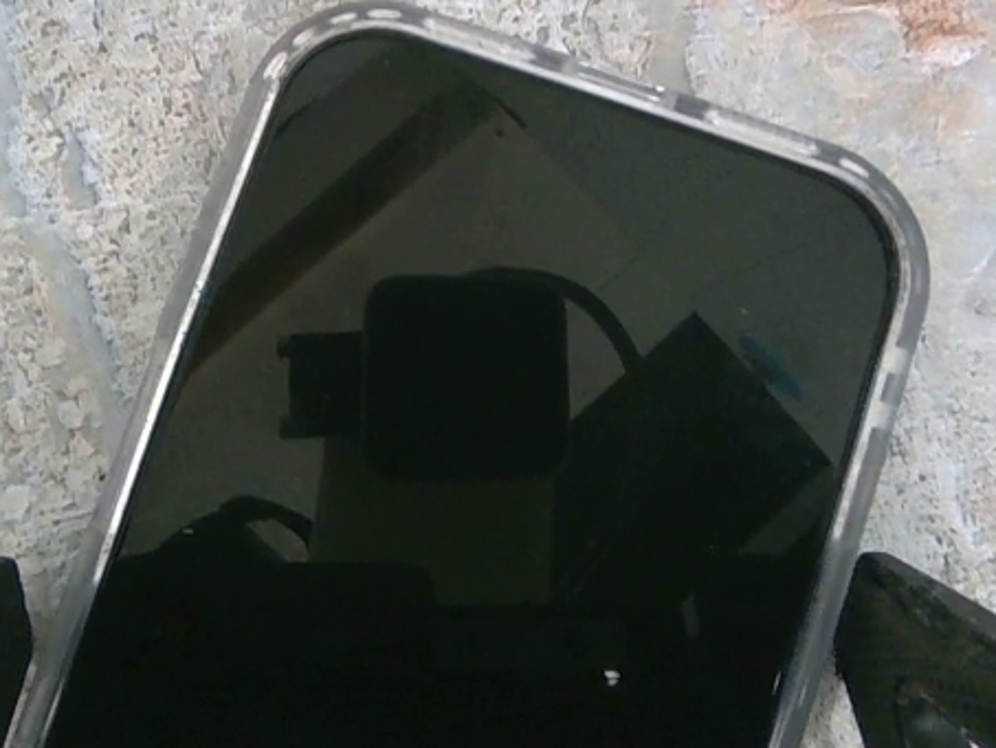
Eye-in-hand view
how far left or right do the fingers have to go to be in line with the phone case located at (610, 86)
A rough figure will do.
Right 19 millimetres
The phone case located at (610, 86) — how far ahead of the fingertips along the approach axis? A rough figure will do.
About 25 millimetres
